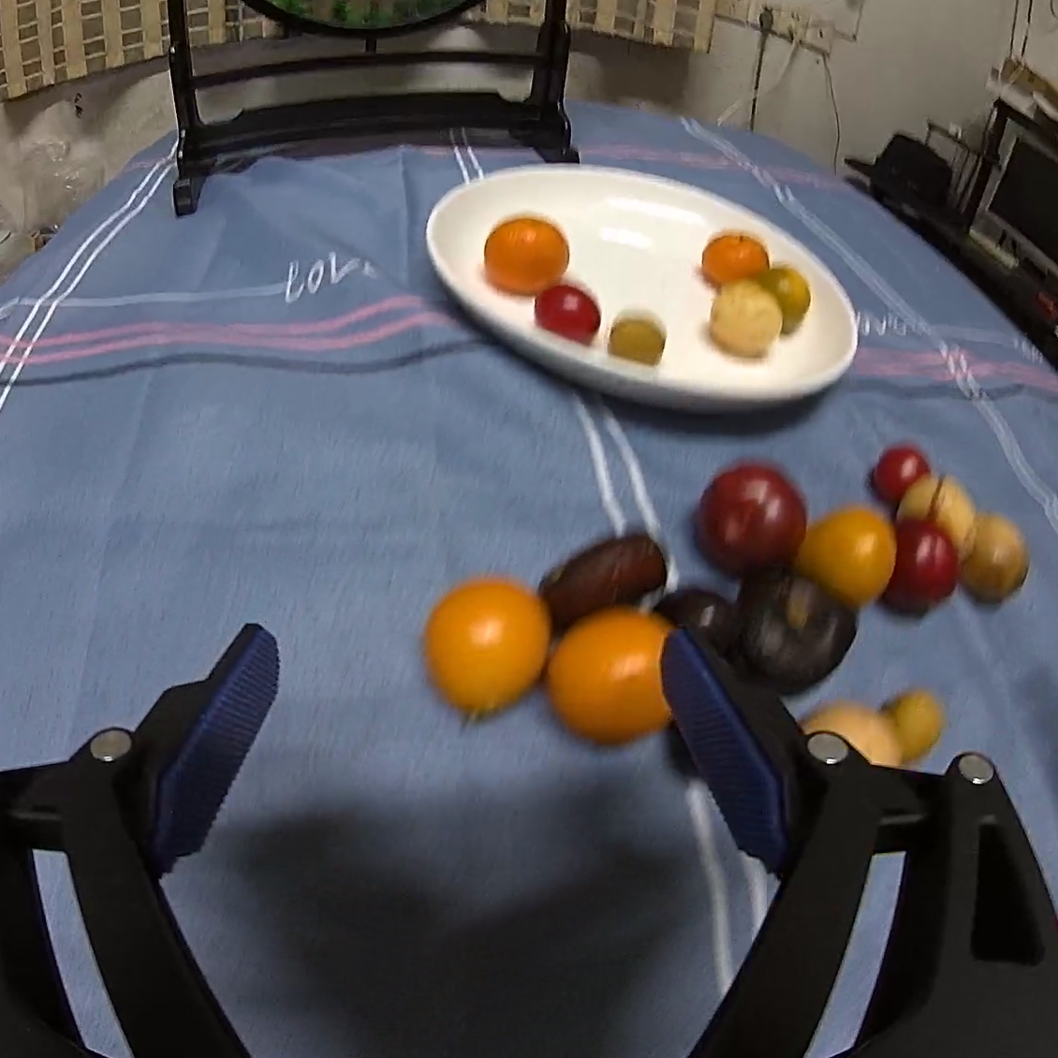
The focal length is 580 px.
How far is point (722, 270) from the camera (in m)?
0.311
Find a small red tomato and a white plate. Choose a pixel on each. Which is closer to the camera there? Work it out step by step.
Small red tomato: pixel (563, 310), depth ≈ 25.3 cm
White plate: pixel (636, 229), depth ≈ 36.4 cm
Depths: 25.3 < 36.4
Closer to the camera: small red tomato
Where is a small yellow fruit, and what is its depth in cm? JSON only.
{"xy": [917, 715], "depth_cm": 13.5}
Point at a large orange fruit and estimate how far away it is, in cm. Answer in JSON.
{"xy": [526, 255], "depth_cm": 27.9}
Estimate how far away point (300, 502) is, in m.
0.209
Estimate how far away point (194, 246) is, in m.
0.347
